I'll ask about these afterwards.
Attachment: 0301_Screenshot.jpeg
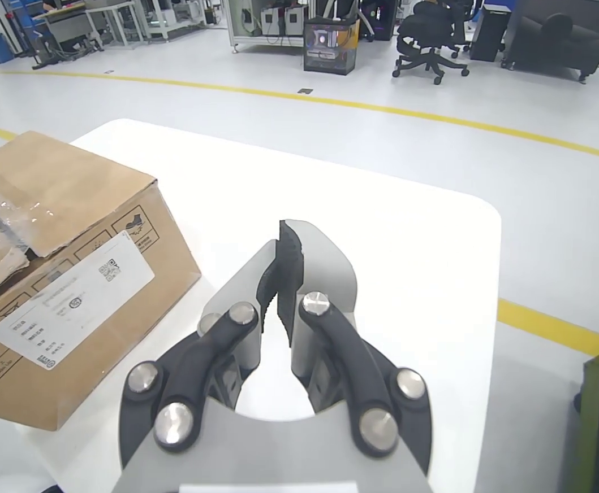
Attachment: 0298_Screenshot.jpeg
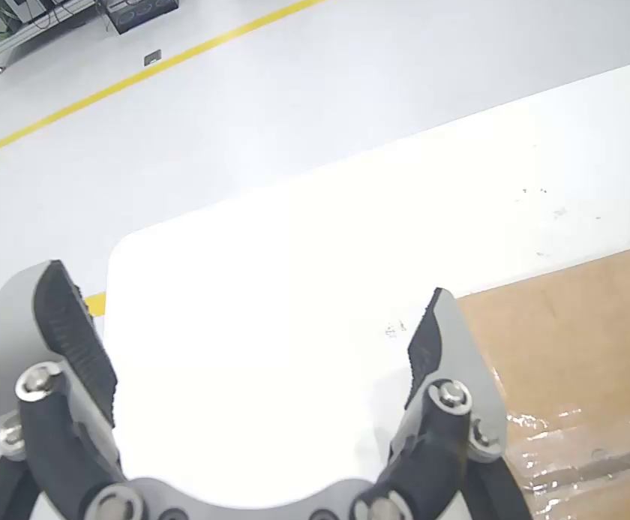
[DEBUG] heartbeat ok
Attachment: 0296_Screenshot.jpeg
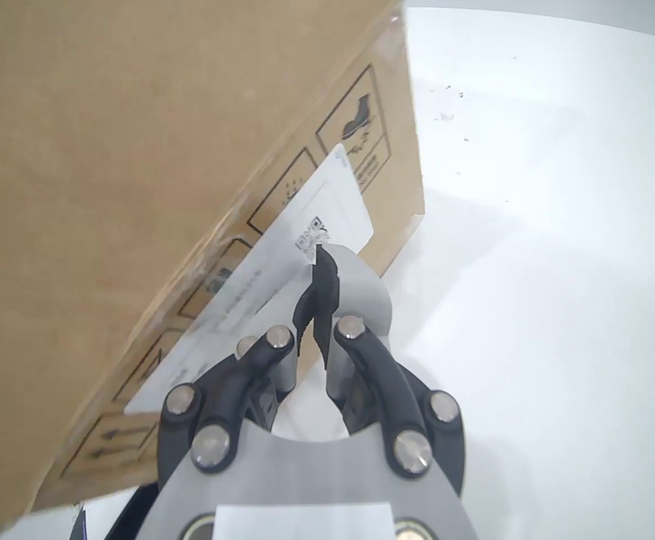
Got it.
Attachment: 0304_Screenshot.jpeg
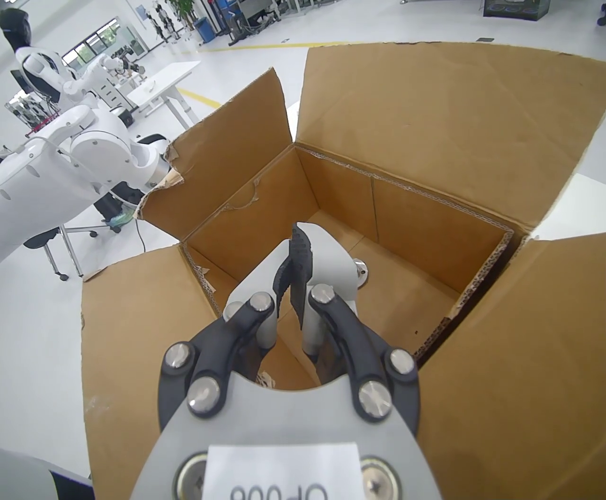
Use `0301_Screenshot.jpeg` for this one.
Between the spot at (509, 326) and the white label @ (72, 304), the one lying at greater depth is the spot at (509, 326).
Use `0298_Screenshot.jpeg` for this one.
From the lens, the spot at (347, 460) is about 1.3 feet away.
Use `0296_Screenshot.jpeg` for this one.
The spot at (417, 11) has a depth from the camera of 1.2 feet.
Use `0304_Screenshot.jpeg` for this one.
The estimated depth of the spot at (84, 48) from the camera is 13.1 feet.
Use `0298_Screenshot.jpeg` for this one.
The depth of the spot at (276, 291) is 1.6 feet.
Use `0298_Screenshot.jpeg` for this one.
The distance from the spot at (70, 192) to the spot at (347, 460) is 6.0 feet.
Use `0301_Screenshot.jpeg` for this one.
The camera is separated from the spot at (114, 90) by 8.7 feet.
